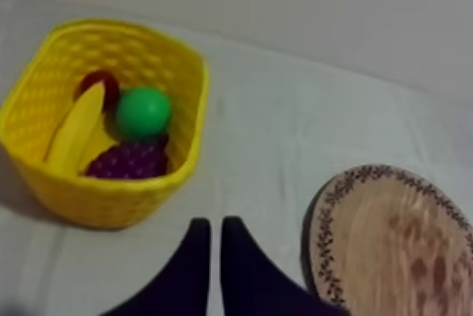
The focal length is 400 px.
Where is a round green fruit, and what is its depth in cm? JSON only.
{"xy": [143, 113], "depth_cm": 43.7}
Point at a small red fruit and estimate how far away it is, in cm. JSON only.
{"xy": [111, 91], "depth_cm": 47.5}
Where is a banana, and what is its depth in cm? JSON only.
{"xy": [77, 126], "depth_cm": 42.3}
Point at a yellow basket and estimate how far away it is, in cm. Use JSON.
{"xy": [169, 193], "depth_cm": 34.9}
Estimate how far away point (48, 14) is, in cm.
61.7
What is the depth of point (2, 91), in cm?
48.6
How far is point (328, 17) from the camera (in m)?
0.641
